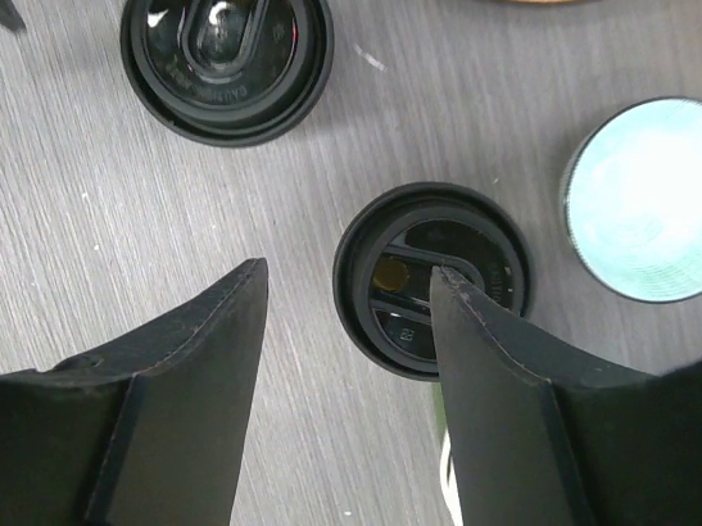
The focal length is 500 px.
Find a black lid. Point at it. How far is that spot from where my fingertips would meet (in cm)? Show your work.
Where the fingertips would meet: pixel (346, 278), depth ~ 14.9 cm
Black lid: pixel (227, 35), depth ~ 19.8 cm
Forward = object depth - fingertip depth = 19.8 - 14.9 = 4.9 cm
Right of the fingertips ~ -4.8 cm
Down from the fingertips ~ -9.0 cm
Total distance = sqrt(forward**2 + right**2 + down**2) = sqrt(4.9**2 + (-4.8)**2 + (-9.0)**2) = 11.3 cm
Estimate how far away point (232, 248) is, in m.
0.33
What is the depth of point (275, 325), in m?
0.34
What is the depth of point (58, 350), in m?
0.33
